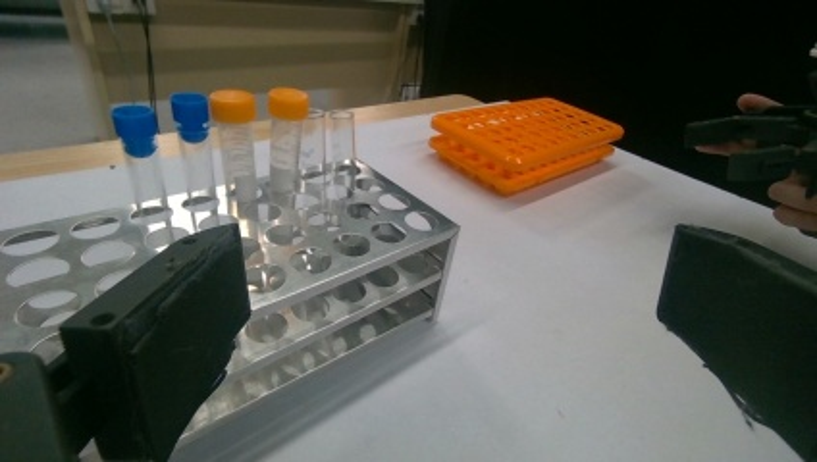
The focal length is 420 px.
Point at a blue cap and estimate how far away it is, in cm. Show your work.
Position in the image: (187, 102)
Edge pixels: (189, 93), (189, 141)
Apparent span = 141 − 93 = 48 px
Actual span ≈ 2.1 cm
Depth = focal length × actual span ÷ apparent span = 420 × 2.1 ÷ 48 = 18.4 cm
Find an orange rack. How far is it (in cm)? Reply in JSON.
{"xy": [517, 143], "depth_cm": 43.7}
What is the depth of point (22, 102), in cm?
202.2
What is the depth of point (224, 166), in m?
0.217
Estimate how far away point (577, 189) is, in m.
0.478
